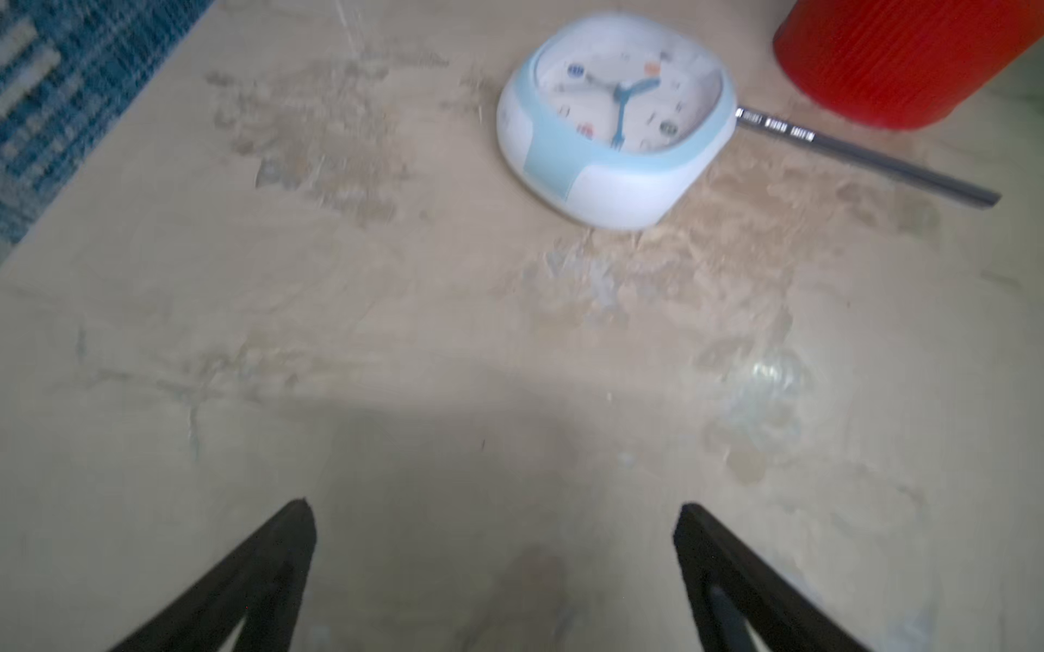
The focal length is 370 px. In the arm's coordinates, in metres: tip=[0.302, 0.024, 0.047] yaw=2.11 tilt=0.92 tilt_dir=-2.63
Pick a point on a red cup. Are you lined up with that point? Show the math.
Red cup: at (904, 56)
Spot straight below the gripper: (503, 520)
Offset right in the image ≈ 0.195 m
Offset up in the image ≈ 0.189 m
Image right, in the arm's axes = (cos(yaw), sin(yaw)) = (cos(2.11), sin(2.11)) = (-0.513, 0.858)
Image up, in the arm's axes = (-sin(yaw), cos(yaw)) = (-0.858, -0.513)
Move = offset right * image right + offset up * image up = 0.195 * (-0.513, 0.858) + 0.189 * (-0.858, -0.513) = (-0.262, 0.070) m
New position = tip + move = (0.302, 0.024) + (-0.262, 0.070) = (0.040, 0.094) m
Length of the move = sqrt((-0.262)^2 + 0.070^2) = 0.271 m
Lined up (within 0.02 m)? 0.271 >= 0.02, so no
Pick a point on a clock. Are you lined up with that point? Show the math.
Clock: at (616, 118)
Spot straight below the gripper: (503, 520)
Offset right in the image ≈ 0.047 m
Offset up in the image ≈ 0.142 m
Image right, in the arm's axes = (cos(yaw), sin(yaw)) = (cos(2.11), sin(2.11)) = (-0.513, 0.858)
Image up, in the arm's axes = (-sin(yaw), cos(yaw)) = (-0.858, -0.513)
Move = offset right * image right + offset up * image up = 0.047 * (-0.513, 0.858) + 0.142 * (-0.858, -0.513) = (-0.146, -0.033) m
New position = tip + move = (0.302, 0.024) + (-0.146, -0.033) = (0.156, -0.009) m
Length of the move = sqrt((-0.146)^2 + (-0.033)^2) = 0.150 m
Lined up (within 0.02 m)? 0.150 >= 0.02, so no
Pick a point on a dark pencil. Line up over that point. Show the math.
Dark pencil: at (865, 155)
Spot straight below the gripper: (503, 520)
Offset right in the image ≈ 0.194 m
Offset up in the image ≈ 0.163 m
Image right, in the arm's axes = (cos(yaw), sin(yaw)) = (cos(2.11), sin(2.11)) = (-0.513, 0.858)
Image up, in the arm's axes = (-sin(yaw), cos(yaw)) = (-0.858, -0.513)
Move = offset right * image right + offset up * image up = 0.194 * (-0.513, 0.858) + 0.163 * (-0.858, -0.513) = (-0.239, 0.083) m
New position = tip + move = (0.302, 0.024) + (-0.239, 0.083) = (0.063, 0.107) m
Length of the move = sqrt((-0.239)^2 + 0.083^2) = 0.253 m
Lined up to begin with (within 0.02 m)? 0.253 >= 0.02, so no
